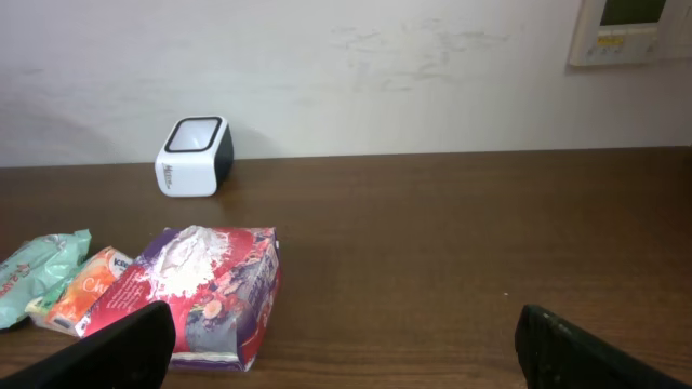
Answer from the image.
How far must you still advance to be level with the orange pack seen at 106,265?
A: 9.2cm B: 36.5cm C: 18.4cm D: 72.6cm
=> C
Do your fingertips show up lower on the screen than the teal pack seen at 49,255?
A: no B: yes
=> B
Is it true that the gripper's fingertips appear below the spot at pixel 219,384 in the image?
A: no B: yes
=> A
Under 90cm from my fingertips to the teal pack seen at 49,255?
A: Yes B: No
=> A
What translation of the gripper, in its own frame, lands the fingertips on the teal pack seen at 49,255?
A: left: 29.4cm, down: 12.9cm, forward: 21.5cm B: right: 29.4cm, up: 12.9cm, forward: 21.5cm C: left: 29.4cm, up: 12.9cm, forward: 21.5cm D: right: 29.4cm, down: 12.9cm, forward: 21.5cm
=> A
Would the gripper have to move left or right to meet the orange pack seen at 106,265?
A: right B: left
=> B
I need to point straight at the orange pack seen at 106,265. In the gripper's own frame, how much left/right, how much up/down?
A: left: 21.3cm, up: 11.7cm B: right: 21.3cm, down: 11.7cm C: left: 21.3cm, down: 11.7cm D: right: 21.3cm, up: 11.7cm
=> C
